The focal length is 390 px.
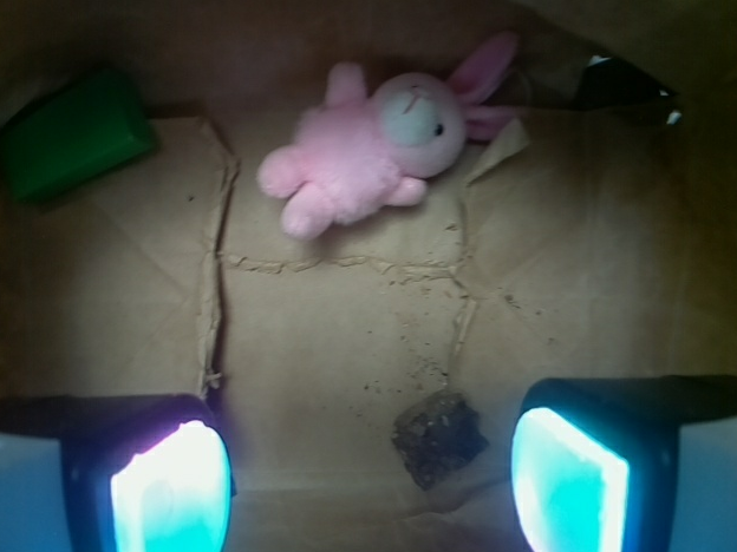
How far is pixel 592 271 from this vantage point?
0.540 ft

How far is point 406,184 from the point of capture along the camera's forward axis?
0.140 meters

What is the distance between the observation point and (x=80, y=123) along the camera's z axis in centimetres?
14.4

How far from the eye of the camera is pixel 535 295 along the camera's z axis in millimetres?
168

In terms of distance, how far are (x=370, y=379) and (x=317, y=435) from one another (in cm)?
3.4

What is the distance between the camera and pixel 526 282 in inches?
6.58

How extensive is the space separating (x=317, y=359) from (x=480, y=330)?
2.82 inches

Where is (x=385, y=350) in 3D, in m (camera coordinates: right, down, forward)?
(0.008, 0.033, 0.170)

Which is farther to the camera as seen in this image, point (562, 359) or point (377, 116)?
point (562, 359)

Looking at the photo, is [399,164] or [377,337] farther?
[377,337]

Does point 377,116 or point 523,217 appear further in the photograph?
point 523,217

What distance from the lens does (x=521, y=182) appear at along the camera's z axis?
163 millimetres

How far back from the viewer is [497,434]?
0.548ft

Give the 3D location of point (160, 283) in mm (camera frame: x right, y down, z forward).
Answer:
(-91, 3, 164)

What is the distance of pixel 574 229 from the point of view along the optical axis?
0.537 ft

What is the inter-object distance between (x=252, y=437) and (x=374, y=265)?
91mm

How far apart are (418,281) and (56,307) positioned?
161 mm

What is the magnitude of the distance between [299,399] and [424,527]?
77 millimetres

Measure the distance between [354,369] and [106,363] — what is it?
108 mm

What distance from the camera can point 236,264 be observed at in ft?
0.548

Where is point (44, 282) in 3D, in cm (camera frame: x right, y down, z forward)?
(-14.5, 0.3, 16.0)
